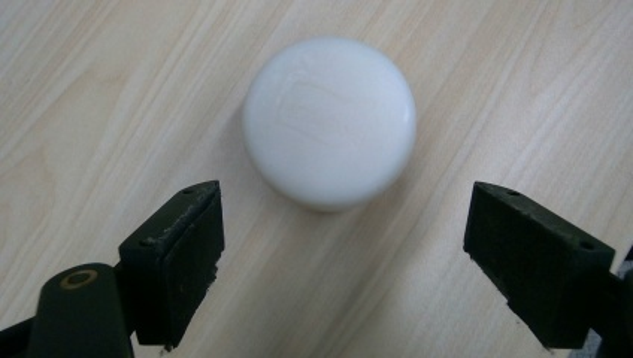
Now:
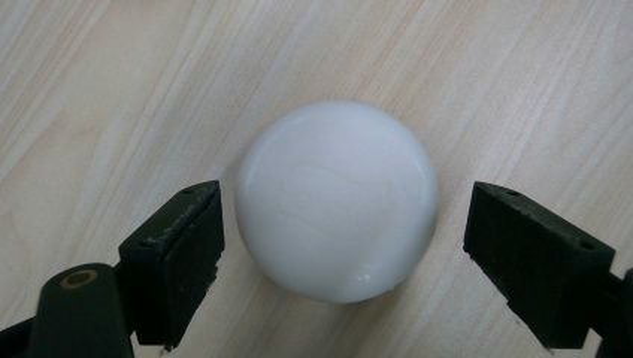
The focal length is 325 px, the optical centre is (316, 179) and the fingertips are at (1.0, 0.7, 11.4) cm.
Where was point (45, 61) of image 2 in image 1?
[83, 20]
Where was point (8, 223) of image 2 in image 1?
[38, 157]
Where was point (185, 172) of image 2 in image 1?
[198, 114]
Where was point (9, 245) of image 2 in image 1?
[37, 177]
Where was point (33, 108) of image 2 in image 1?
[69, 58]
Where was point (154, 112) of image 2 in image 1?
[174, 63]
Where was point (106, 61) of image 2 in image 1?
[135, 20]
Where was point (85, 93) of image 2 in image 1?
[115, 46]
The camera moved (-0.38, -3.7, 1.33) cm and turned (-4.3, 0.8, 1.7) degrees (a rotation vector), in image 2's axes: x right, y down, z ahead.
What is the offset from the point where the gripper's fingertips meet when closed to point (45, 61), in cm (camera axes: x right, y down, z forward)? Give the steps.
Match in image 1: (83, 20)
Lens distortion: small
Without the rotation = (83, 20) rotated by (4.3, -0.8, -1.7) degrees = (61, -6)
Parallax in y = -6 − 61 = -67 px
Pixels from centre = -6 − 179 = -185 px
Depth = (focal length × move down − pixels from centre × move ahead) / parallax = (325 × (-3.7) − (-185) × 1.33) / (-67) = (-1202.5 − (-246.05)) / (-67) = -956.45 / (-67) = 14.3 cm
Right of the camera ≈ -12.1 cm
Down from the camera ≈ -5.2 cm
Offset = (right, down, depth) − fingertips = (-12.1, -5.2, 14.3) − (1.0, 0.7, 11.4) = (-13.1, -5.9, 2.9) cm
Is that point where the fingertips would close? no
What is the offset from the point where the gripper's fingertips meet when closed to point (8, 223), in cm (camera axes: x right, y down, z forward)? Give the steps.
Match in image 1: (38, 157)
Lens distortion: small
Without the rotation = (38, 157) rotated by (4.3, -0.8, -1.7) degrees = (27, 140)
Parallax in y = 140 − 223 = -83 px
Pixels from centre = 140 − 179 = -39 px
Depth = (focal length × move down − pixels from centre × move ahead) / parallax = (325 × (-3.7) − (-39) × 1.33) / (-83) = (-1202.5 − (-51.87)) / (-83) = -1150.63 / (-83) = 13.9 cm
Right of the camera = (x − centre x) × depth / focal length = (8 − 316) × 13.9 / 325 = -13.2 cm
Down from the camera = (y − centre y) × depth / focal length = (223 − 179) × 13.9 / 325 = 1.9 cm
Offset = (right, down, depth) − fingertips = (-13.2, 1.9, 13.9) − (1.0, 0.7, 11.4) = (-14.2, 1.2, 2.5) cm
Is that point where the fingertips would close? no
